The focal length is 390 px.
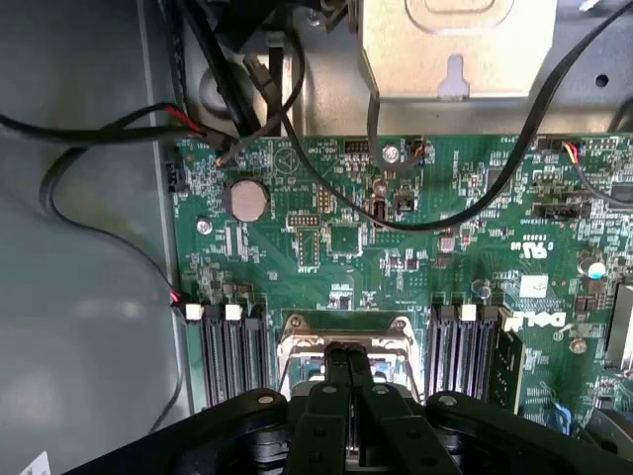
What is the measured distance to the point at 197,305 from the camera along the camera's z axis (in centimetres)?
19.4

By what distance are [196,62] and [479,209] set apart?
15.8 cm

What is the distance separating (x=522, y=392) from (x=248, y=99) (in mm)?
216

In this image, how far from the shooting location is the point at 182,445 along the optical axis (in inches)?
3.13

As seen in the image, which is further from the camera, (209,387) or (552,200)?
(209,387)

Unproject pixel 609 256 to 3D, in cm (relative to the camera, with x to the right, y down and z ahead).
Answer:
(14.6, 0.7, 19.1)

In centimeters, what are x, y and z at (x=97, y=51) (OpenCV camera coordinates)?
(-8.1, -7.1, 14.3)

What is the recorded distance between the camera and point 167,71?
192mm

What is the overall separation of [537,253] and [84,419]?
0.210 meters

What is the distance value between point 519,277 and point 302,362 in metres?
0.122

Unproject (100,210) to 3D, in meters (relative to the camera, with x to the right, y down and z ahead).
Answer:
(-0.081, -0.012, 0.145)

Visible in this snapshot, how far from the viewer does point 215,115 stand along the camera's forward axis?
8.06 inches

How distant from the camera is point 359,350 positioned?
0.146 meters

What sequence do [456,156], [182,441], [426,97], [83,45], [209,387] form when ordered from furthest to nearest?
[209,387], [456,156], [83,45], [426,97], [182,441]

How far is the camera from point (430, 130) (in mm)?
195

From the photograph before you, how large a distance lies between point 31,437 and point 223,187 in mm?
125

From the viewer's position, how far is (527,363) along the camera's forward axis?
209 mm

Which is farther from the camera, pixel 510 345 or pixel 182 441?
pixel 510 345

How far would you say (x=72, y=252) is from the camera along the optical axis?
131 mm

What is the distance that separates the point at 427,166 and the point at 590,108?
0.283 feet

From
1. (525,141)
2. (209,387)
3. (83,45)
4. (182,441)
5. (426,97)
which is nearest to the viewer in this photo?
(182,441)

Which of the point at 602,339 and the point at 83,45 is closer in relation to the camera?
the point at 83,45

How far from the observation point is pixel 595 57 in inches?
7.21
